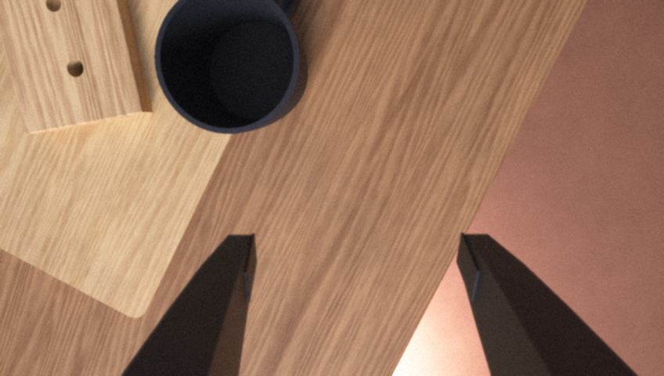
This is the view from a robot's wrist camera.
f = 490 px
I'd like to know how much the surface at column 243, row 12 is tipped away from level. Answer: 85 deg.
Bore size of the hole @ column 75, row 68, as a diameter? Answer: 1.0 centimeters.
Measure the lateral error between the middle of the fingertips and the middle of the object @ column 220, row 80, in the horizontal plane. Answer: 9.2 centimeters.
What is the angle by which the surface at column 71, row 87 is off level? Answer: 0 deg.
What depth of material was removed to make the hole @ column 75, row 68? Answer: 1.3 centimeters.
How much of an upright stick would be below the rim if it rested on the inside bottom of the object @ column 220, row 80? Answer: 6.4 centimeters.
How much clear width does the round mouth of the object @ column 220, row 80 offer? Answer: 6.5 centimeters.
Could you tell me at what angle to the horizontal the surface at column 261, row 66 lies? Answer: 0 deg.
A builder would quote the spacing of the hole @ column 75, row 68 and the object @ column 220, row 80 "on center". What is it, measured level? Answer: 10.8 centimeters.
